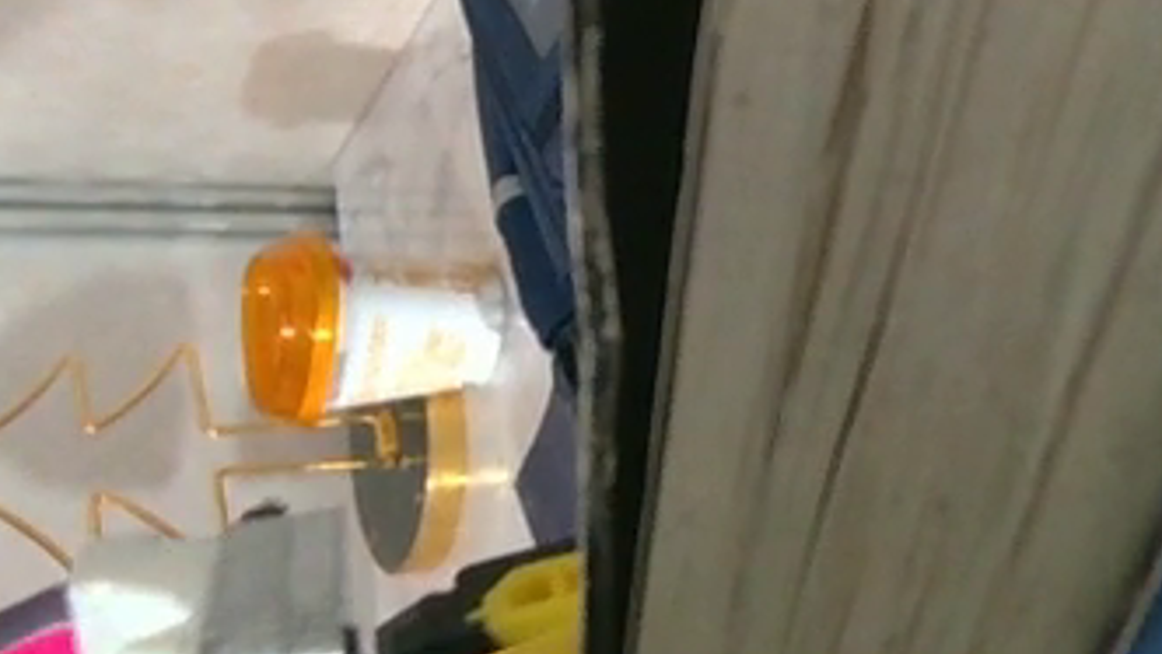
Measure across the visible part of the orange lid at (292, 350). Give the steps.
Actual size: about 8.5 cm
Edges: (292, 239), (292, 417)
Size in pixels = 417 - 239 = 178 px
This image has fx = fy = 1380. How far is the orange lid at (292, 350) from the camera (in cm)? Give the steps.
Depth = focal length * actual size / size in pixels = 1380 * 8.5 / 178 = 65.9 cm
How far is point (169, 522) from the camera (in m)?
0.902
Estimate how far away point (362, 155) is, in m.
0.926
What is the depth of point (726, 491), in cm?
5.7
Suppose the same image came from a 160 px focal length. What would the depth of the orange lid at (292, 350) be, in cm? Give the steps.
Depth = focal length * actual size / size in pixels = 160 * 8.5 / 178 = 7.6 cm
